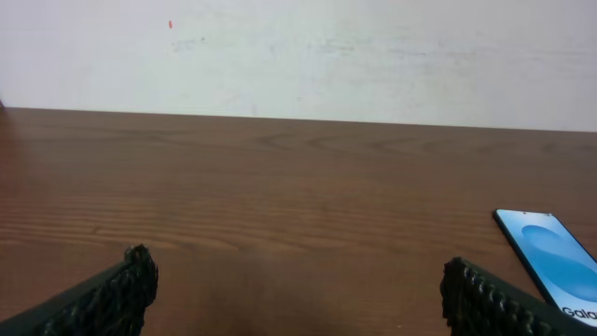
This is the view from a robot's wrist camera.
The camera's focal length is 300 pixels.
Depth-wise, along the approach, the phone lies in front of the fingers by 163 millimetres.
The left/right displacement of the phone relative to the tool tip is 268 millimetres to the right.
